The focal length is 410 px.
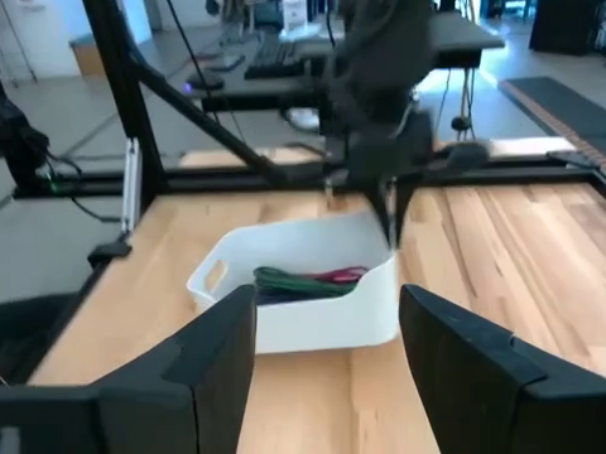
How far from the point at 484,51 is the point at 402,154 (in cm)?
72.2

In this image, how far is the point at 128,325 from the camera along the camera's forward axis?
0.473 meters

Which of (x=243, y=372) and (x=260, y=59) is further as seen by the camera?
(x=260, y=59)

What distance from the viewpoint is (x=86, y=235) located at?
2108 mm

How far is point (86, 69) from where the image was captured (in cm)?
455.0

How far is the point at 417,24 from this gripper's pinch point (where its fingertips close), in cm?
26.1

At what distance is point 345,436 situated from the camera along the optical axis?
349 millimetres

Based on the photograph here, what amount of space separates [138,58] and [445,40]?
686 mm

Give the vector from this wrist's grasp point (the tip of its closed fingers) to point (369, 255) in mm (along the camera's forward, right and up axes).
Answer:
(348, 65, -12)

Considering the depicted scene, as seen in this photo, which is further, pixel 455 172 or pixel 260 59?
pixel 260 59

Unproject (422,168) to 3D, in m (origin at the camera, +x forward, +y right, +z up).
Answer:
(0.360, 0.104, 0.051)

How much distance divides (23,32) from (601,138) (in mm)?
5414

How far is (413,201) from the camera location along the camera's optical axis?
0.653m

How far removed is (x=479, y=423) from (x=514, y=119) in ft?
10.939

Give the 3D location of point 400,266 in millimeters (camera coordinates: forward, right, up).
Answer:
(526, 125, -51)

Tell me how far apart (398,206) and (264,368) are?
211 mm

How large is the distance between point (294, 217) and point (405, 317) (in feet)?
1.764

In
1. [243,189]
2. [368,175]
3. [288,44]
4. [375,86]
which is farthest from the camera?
[288,44]

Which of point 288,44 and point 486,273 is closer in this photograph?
point 486,273

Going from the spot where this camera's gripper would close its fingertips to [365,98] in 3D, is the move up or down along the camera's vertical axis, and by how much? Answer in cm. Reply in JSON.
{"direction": "up", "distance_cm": 12.1}

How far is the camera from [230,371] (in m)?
0.074

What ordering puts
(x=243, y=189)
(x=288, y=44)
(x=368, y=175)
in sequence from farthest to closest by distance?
(x=288, y=44) → (x=243, y=189) → (x=368, y=175)

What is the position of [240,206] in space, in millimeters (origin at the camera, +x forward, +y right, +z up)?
(676, -104, 34)

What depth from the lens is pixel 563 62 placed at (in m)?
3.933

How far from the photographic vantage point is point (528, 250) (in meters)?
0.535

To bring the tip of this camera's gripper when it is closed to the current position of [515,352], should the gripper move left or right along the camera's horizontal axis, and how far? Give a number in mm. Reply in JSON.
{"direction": "right", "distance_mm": 27}

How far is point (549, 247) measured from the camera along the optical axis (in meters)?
0.534
